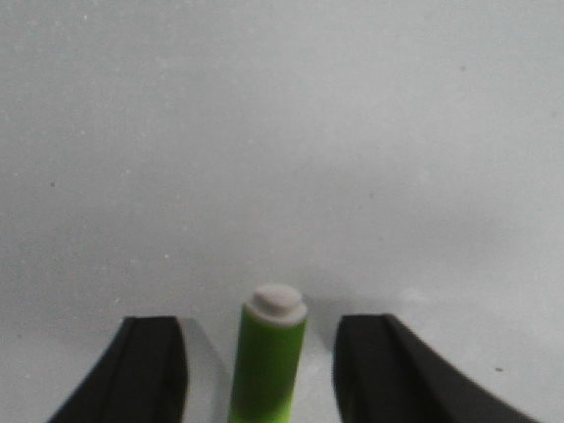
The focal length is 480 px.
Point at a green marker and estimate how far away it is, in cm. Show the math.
Location: (274, 313)
Edges: (234, 374), (294, 382)
Span in the image = √((294 − 234)² + (382 − 374)²) = 61 px
Actual span ≈ 1.5 cm
Depth = focal length × actual span / span in the image = 480 × 1.5 / 61 = 11.8 cm
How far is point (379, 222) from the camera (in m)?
0.119
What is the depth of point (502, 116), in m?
0.113
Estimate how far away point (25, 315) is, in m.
0.123
